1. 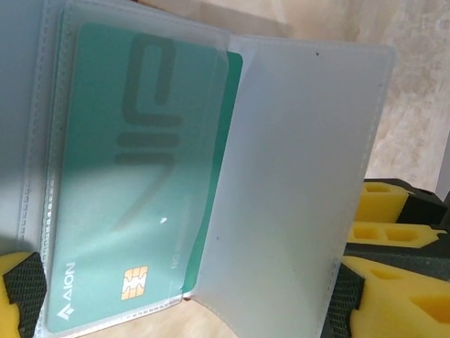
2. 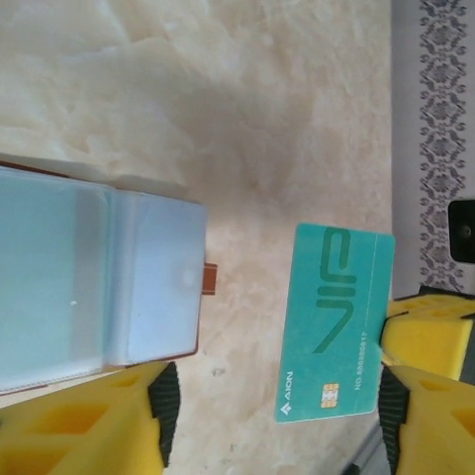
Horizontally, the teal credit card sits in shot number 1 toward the left.
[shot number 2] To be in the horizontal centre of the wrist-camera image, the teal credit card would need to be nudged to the left.
